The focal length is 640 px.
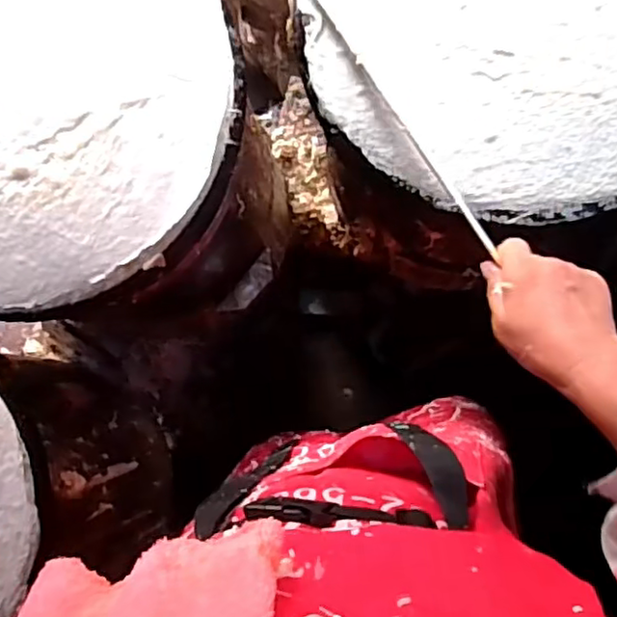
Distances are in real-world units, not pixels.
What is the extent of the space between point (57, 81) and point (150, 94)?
0.08 m

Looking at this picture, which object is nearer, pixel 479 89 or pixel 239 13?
pixel 479 89

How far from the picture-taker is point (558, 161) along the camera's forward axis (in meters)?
0.54

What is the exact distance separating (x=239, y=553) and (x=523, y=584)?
0.14 metres

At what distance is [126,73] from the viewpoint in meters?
0.60

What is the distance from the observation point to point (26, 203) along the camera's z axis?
0.58m

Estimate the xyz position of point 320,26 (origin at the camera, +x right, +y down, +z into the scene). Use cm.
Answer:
(1.2, -23.4, 57.6)

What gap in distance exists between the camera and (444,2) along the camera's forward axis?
55.4 cm

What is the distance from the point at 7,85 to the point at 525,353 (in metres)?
0.49

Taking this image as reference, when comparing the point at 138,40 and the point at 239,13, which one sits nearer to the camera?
the point at 138,40

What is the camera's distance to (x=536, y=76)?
542 millimetres

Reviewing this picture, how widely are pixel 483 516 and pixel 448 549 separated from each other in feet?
0.52

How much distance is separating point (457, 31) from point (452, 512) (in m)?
0.39

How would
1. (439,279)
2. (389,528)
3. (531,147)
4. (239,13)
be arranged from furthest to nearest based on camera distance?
(239,13) > (439,279) > (531,147) > (389,528)

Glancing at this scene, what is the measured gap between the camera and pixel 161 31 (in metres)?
0.61

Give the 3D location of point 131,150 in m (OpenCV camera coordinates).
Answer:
(-0.149, -0.130, 0.578)

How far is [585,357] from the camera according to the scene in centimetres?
42.0

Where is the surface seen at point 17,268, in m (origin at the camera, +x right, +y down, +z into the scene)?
(-0.248, -0.030, 0.577)

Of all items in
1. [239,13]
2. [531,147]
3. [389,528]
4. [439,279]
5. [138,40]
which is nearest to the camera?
[389,528]

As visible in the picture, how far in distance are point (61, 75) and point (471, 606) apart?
1.799 feet

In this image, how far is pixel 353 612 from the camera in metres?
0.27

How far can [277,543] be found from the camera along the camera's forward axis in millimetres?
277
